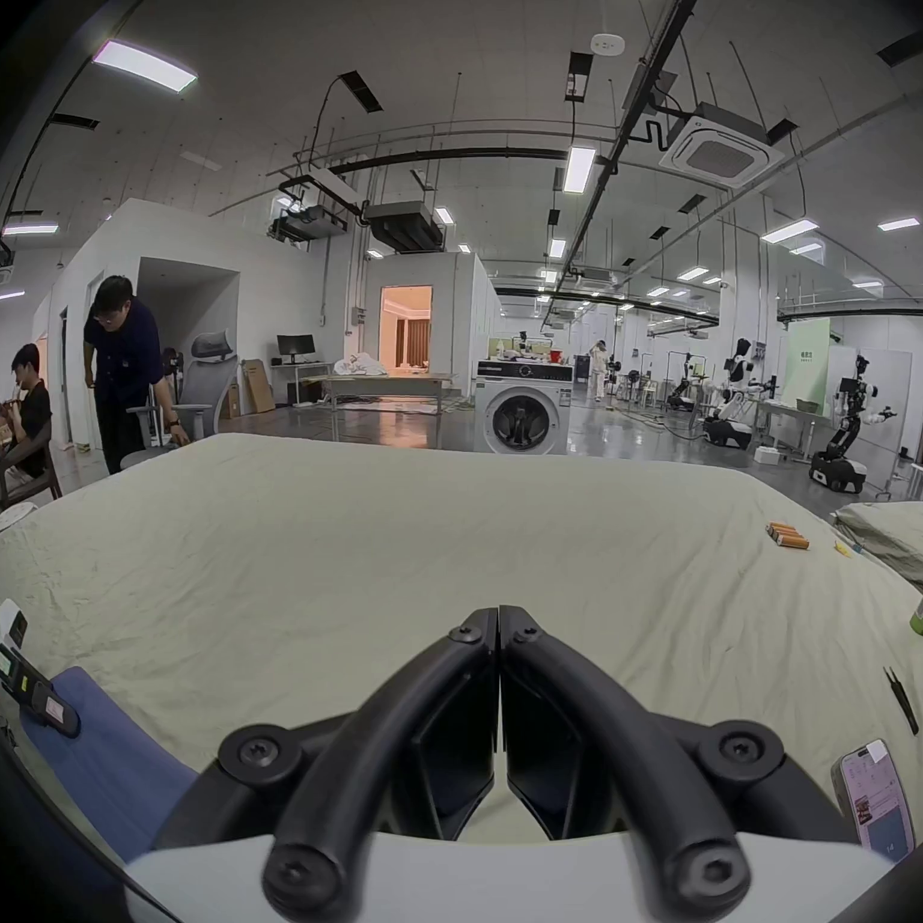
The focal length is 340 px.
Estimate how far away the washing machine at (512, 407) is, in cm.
206.2
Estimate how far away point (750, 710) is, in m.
0.215
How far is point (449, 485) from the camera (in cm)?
74.6
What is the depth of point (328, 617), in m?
0.331
